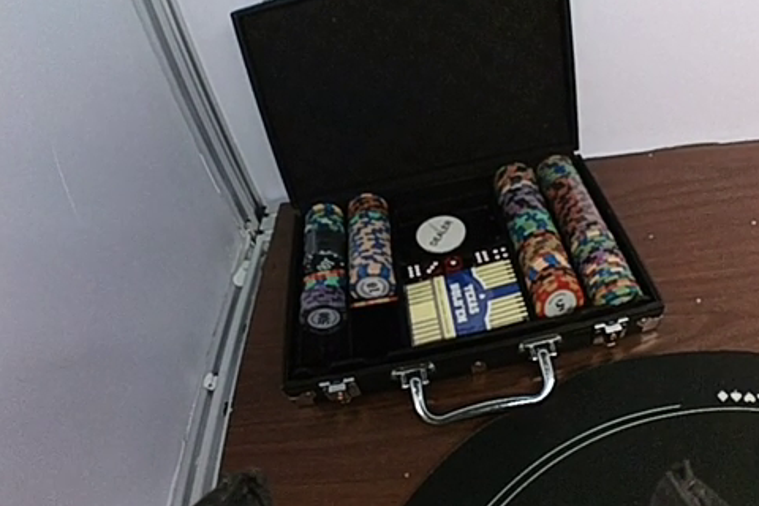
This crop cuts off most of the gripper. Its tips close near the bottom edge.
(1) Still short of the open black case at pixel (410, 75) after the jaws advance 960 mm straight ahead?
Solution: No.
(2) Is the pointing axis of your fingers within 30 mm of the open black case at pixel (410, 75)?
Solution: No.
